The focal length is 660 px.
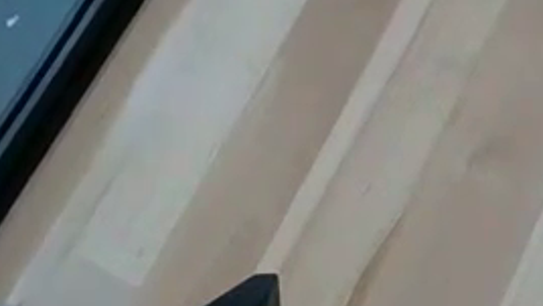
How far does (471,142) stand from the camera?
0.246 metres

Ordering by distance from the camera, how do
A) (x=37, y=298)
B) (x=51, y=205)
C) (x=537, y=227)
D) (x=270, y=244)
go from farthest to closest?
1. (x=51, y=205)
2. (x=37, y=298)
3. (x=270, y=244)
4. (x=537, y=227)

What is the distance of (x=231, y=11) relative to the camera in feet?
1.110

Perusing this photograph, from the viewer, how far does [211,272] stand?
274 mm

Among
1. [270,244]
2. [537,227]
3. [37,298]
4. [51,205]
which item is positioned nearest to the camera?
[537,227]

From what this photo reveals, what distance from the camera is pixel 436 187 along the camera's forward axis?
0.802 ft

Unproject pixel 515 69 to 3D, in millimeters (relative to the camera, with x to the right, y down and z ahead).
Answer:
(97, -33, 252)

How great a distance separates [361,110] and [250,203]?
61 millimetres

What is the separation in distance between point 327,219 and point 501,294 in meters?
0.075

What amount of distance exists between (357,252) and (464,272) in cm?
4.3

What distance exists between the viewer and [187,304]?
0.272 meters

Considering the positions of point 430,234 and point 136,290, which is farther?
point 136,290

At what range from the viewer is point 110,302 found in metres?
0.291

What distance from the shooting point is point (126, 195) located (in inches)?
12.37

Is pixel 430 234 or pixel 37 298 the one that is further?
pixel 37 298

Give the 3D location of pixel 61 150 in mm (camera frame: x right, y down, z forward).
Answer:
(-104, 0, 348)

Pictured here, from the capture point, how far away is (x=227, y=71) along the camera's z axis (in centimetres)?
32.1

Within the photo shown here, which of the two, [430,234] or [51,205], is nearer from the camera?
[430,234]

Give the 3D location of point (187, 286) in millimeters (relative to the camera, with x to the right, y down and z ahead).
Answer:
(-34, 56, 276)

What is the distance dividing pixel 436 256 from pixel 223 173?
0.105 metres

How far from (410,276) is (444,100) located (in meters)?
0.074

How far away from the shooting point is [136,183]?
315 mm

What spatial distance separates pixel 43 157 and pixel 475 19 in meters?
0.224
